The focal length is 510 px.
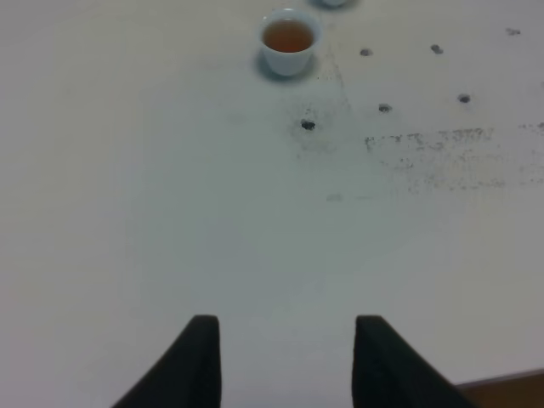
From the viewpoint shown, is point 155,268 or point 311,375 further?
point 155,268

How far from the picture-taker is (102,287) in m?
0.34

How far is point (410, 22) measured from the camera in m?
0.49

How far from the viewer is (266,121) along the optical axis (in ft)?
1.39

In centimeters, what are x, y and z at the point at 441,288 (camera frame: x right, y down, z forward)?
(10.8, 5.4, 34.1)

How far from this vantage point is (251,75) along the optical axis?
1.479 ft

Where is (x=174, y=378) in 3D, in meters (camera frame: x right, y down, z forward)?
(-0.018, 0.030, 0.090)

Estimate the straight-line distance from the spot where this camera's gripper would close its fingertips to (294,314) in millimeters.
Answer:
210

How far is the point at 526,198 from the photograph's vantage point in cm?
38.0

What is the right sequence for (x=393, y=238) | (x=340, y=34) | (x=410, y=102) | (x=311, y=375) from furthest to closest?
(x=340, y=34) → (x=410, y=102) → (x=393, y=238) → (x=311, y=375)

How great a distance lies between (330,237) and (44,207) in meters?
0.21

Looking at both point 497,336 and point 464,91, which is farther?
point 464,91

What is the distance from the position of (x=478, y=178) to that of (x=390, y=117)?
0.08m

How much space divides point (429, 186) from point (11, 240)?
301 mm

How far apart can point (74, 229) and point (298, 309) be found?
0.17 meters

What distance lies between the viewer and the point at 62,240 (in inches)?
14.22

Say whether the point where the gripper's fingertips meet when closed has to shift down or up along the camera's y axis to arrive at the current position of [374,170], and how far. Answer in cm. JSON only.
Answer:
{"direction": "up", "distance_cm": 5.8}

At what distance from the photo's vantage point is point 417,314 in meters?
0.33

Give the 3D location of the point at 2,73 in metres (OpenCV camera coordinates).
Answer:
(-0.238, -0.116, 0.452)

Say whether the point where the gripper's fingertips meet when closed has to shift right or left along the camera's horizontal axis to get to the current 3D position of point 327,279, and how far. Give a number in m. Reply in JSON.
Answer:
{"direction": "right", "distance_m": 0.031}

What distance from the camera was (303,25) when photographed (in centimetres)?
43.6

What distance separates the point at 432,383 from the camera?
3.51 inches

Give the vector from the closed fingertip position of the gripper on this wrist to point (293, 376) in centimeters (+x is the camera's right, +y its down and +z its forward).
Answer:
(0.7, 7.1, 18.6)

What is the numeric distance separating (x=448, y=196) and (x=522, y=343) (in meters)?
0.11

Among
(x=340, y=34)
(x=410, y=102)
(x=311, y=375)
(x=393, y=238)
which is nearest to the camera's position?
(x=311, y=375)

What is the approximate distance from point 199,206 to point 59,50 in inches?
8.54

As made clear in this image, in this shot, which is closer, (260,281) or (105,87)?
(260,281)
